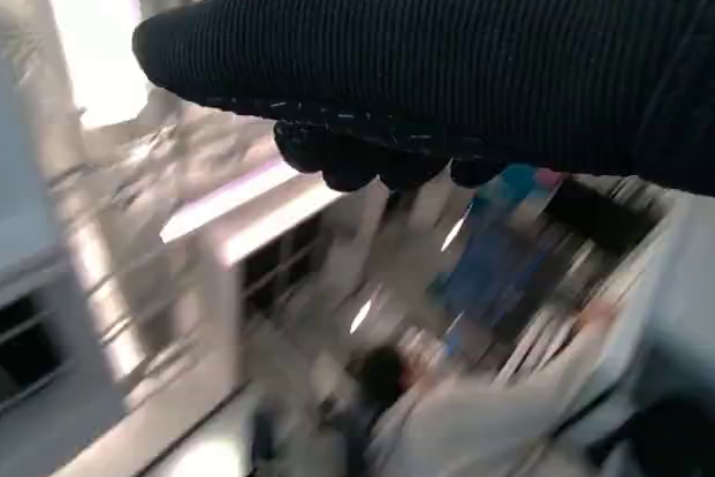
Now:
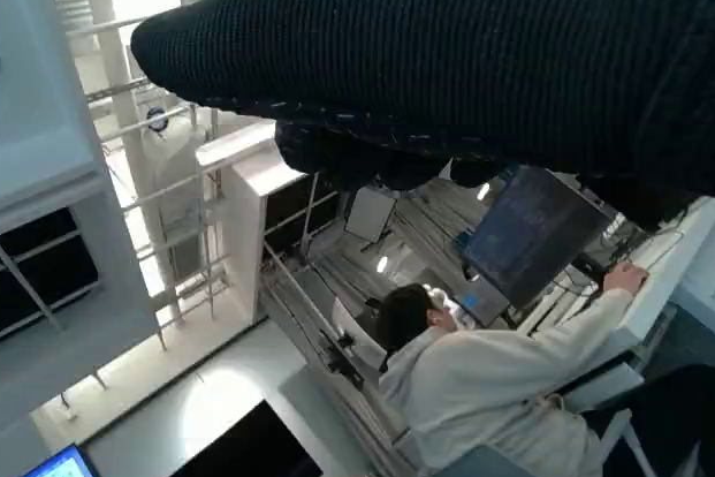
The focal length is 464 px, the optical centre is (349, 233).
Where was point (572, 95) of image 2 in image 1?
on the gripper
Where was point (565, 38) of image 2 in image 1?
on the gripper
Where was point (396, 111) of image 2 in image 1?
on the gripper
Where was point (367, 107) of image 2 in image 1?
on the gripper
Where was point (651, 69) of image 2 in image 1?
on the gripper
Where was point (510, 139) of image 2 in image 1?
on the gripper
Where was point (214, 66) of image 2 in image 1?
on the gripper
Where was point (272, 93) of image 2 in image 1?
on the gripper
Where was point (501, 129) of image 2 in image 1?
on the gripper
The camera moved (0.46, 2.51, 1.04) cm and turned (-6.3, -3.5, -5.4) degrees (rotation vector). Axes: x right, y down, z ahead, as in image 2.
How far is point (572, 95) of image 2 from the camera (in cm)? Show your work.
Match in image 1: it moves with the camera, so can't triangulate
Depth by eye ≈ 5.9 cm
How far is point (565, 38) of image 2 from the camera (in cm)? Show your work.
Match in image 1: it moves with the camera, so can't triangulate
Depth by eye ≈ 5.8 cm
